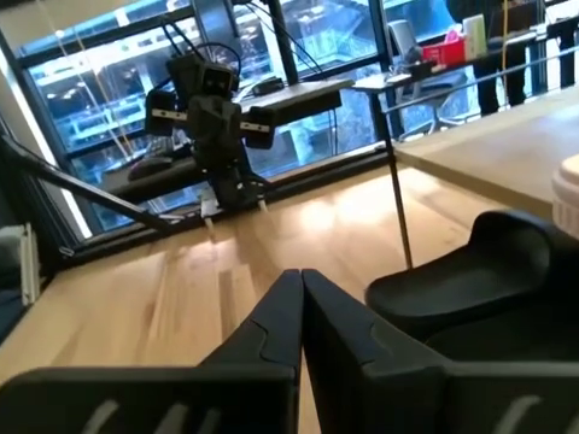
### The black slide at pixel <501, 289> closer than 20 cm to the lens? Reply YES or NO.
NO.

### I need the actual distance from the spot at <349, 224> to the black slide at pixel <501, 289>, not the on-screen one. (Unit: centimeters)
Roughly 27.3 cm.

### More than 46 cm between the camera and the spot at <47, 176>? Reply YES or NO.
YES.

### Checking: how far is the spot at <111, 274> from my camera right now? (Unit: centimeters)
Roughly 64.9 cm.

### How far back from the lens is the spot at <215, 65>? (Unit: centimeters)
Roughly 57.5 cm.

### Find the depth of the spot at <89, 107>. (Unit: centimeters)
Roughly 333.8 cm.

